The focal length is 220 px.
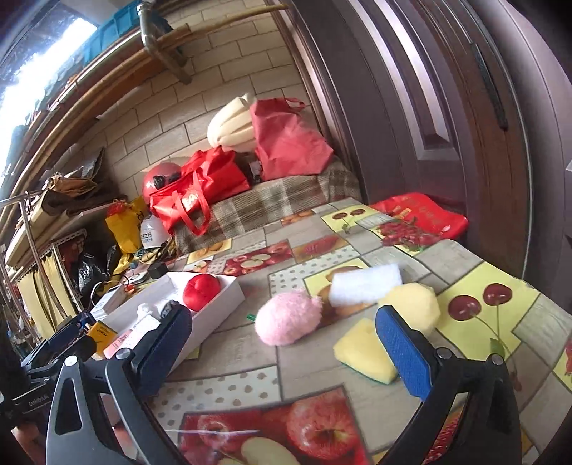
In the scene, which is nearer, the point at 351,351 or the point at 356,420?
the point at 356,420

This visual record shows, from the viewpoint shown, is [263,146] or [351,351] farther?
[263,146]

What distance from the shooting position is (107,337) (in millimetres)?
268

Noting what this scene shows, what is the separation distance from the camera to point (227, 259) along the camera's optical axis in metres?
0.55

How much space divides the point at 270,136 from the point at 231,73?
60.1 cm

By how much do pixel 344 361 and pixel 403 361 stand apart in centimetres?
9.5

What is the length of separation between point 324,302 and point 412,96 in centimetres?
65.5

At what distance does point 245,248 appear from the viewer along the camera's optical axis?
1.888ft

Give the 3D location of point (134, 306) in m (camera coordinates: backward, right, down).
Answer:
(-0.384, -0.321, 0.138)

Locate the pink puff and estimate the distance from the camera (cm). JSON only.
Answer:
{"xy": [288, 317], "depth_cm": 21.5}

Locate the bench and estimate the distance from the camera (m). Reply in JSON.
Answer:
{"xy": [250, 379], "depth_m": 0.189}

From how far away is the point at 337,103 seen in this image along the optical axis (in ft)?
2.24

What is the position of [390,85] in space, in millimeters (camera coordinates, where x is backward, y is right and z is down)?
(-546, 368, -537)

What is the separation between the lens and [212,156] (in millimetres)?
739

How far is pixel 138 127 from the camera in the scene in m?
0.93

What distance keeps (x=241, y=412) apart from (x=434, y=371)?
0.17m

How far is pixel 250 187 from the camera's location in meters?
0.81

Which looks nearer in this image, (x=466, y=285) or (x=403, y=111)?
(x=466, y=285)

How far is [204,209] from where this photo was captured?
2.352 feet
